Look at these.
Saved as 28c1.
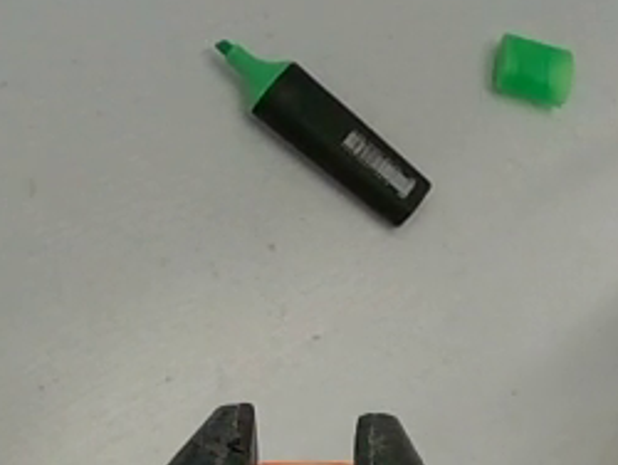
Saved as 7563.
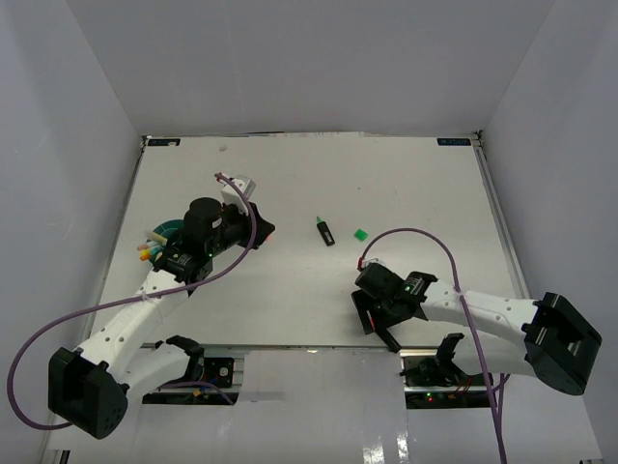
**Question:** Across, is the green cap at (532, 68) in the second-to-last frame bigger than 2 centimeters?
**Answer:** yes

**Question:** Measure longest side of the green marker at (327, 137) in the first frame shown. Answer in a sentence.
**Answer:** My estimate is 10 centimeters.

